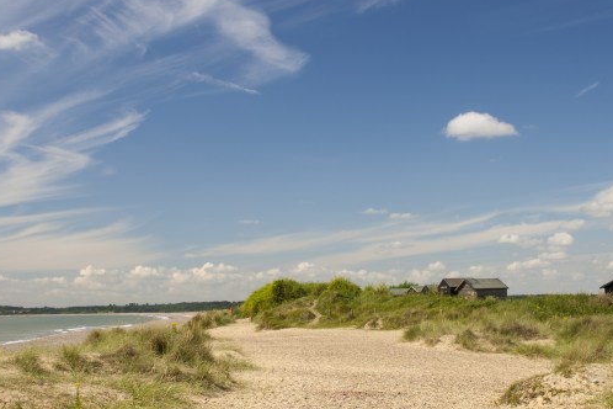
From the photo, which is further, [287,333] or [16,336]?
[16,336]

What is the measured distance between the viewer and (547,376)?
1069 centimetres

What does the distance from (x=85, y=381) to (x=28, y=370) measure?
3.47 ft

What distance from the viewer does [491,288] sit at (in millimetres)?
47111

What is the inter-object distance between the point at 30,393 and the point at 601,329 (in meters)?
18.4

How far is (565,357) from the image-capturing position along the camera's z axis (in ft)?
40.8

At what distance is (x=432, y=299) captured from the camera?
36.5 metres

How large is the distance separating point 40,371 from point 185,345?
3.25 m

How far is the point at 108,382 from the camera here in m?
10.4

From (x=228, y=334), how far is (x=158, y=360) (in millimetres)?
20752

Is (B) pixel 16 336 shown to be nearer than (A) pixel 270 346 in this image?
No

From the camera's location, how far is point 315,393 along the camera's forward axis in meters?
11.1

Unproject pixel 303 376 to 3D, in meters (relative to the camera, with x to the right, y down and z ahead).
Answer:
(-0.06, 3.71, 13.53)

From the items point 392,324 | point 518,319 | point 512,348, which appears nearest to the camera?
point 512,348

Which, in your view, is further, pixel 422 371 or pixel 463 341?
pixel 463 341

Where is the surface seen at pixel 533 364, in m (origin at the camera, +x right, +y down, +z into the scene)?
(6.17, 4.34, 16.88)

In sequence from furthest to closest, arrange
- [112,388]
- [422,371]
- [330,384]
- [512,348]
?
1. [512,348]
2. [422,371]
3. [330,384]
4. [112,388]

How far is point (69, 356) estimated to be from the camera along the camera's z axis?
11.6 meters

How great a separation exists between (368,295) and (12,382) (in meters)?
37.3

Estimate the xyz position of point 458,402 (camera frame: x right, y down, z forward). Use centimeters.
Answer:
(260, 339, 1067)

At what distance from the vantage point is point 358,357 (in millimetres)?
18016

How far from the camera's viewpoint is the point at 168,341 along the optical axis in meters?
13.6

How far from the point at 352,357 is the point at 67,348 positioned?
28.2 ft
